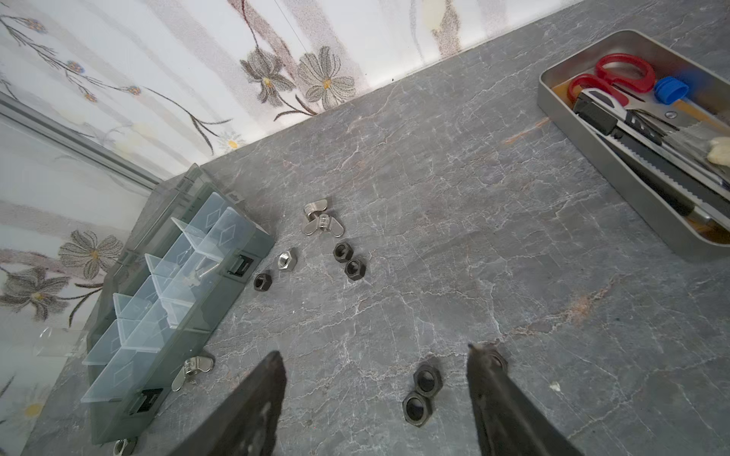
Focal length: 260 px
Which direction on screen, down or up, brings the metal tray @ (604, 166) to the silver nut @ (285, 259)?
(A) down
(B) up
(A)
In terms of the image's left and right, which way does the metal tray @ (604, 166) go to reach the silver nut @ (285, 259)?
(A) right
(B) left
(B)
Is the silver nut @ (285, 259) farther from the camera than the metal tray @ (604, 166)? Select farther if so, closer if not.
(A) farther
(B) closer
(A)
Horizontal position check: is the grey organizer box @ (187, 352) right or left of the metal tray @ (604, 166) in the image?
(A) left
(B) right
(A)
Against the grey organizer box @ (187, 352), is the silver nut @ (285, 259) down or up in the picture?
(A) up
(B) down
(A)
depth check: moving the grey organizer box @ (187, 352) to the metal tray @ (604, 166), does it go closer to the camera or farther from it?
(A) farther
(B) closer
(B)
